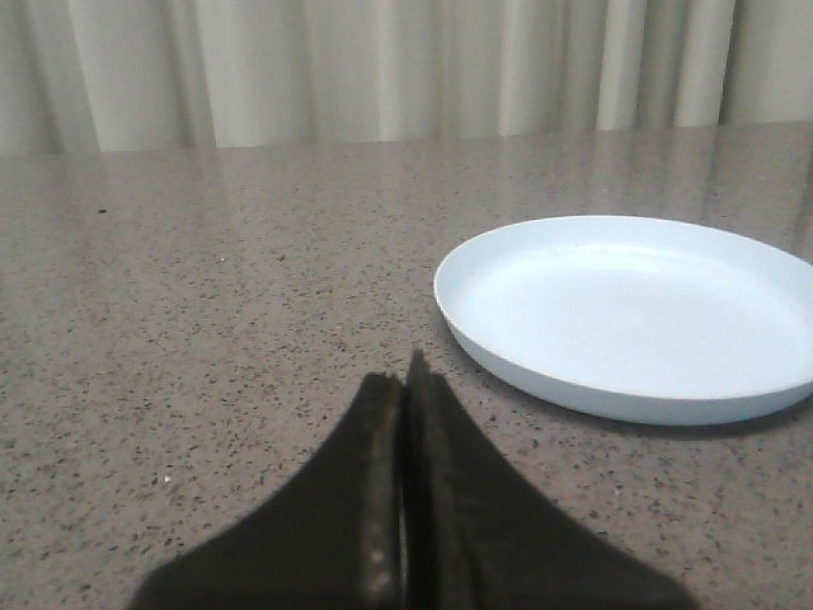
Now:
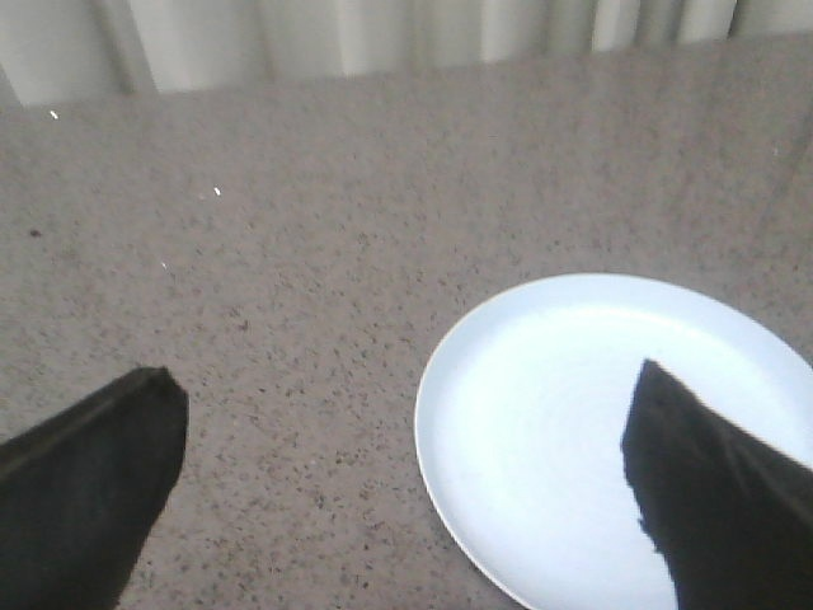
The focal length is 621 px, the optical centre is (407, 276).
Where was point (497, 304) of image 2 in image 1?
[512, 236]
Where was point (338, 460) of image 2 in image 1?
[362, 329]
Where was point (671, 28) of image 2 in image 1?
[664, 119]
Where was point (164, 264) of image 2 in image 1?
[214, 227]
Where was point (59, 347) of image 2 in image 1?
[114, 267]
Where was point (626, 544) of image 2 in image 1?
[634, 379]
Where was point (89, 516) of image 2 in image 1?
on the gripper
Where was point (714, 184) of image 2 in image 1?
[707, 194]
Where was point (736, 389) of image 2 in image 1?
[734, 298]
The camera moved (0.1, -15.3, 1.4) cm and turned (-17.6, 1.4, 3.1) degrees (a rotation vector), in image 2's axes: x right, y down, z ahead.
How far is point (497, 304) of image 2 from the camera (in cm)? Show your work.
Same point in image 1: (512, 236)
Lens distortion: small
Corrected for the turn = (512, 236) rotated by (17.6, -1.4, -3.1) degrees = (495, 29)
Shift in y = 29 - 304 = -275 px
Pixels from centre = 29 - 276 = -247 px
Depth = (focal length * move down - pixels from centre * move ahead) / shift = (621 * (-15.3) - (-247) * 1.4) / (-275) = (-9501.3 - (-345.8)) / (-275) = -9155.5 / (-275) = 33.3 cm
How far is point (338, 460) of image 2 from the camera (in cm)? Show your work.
Same point in image 1: (362, 329)
Lens distortion: small
Corrected for the turn = (362, 329) rotated by (17.6, -1.4, -3.1) degrees = (343, 139)
Shift in y = 139 - 460 = -321 px
Pixels from centre = 139 - 276 = -137 px
Depth = (focal length * move down - pixels from centre * move ahead) / shift = (621 * (-15.3) - (-137) * 1.4) / (-321) = (-9501.3 - (-191.8)) / (-321) = -9309.5 / (-321) = 29.0 cm
